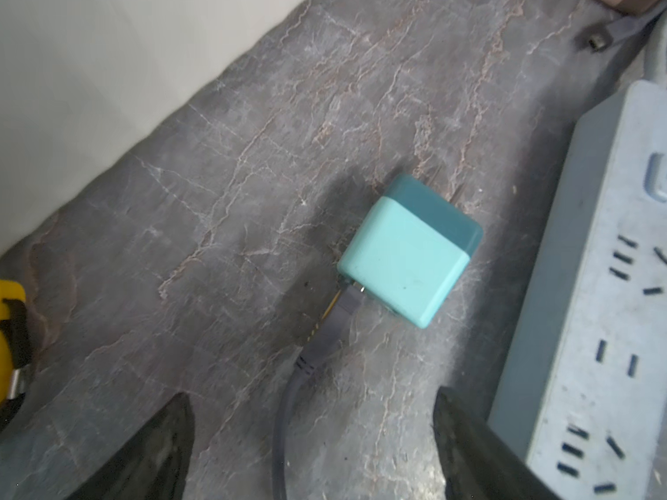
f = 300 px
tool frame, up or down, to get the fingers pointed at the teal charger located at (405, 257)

Up

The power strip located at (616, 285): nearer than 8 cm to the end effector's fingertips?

No

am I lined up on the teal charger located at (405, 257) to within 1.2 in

No

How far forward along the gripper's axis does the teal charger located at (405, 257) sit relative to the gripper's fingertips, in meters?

~0.038 m

